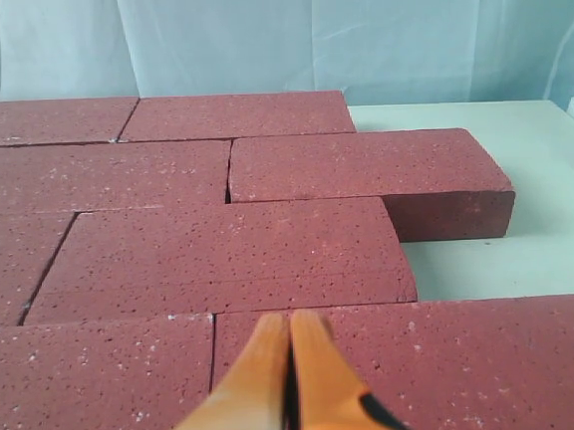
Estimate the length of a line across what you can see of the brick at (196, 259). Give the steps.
Physical span ≈ 23.4 cm
Opposite edges: (53, 268), (401, 247)
Apparent span = √((401 − 53)² + (268 − 247)²) = 349 px
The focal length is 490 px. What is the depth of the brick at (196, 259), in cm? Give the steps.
Distance from the camera = focal length × physical span ÷ apparent span = 490 × 23.4 ÷ 349 = 32.9 cm
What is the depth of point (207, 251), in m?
0.339
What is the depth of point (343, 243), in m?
0.343
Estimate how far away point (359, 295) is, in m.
0.301
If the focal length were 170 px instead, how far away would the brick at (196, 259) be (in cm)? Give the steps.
Distance from the camera = focal length × physical span ÷ apparent span = 170 × 23.4 ÷ 349 = 11.4 cm
